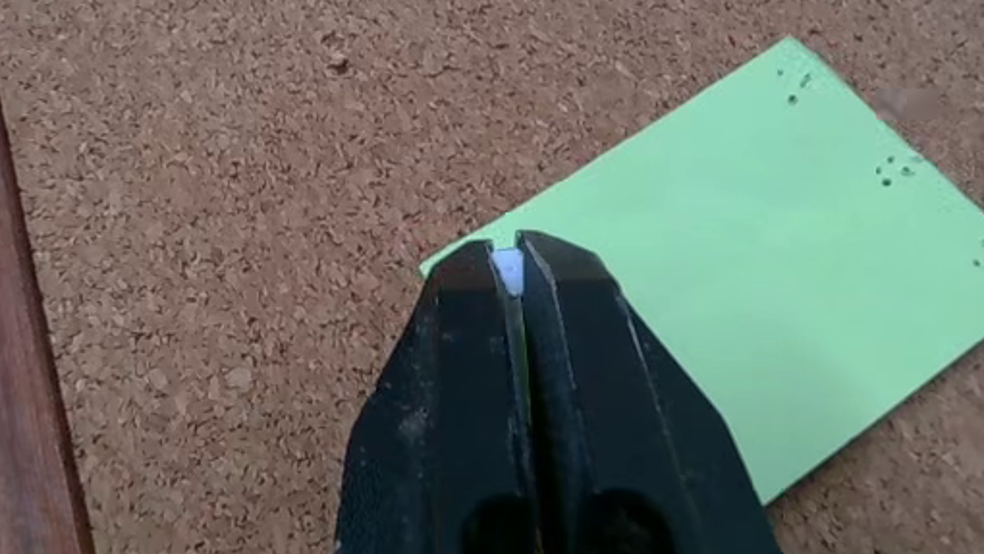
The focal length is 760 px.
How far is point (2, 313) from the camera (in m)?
0.11
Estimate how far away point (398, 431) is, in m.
0.07
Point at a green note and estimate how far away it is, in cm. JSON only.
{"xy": [797, 253], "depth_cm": 10.5}
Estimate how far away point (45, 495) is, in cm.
9.6
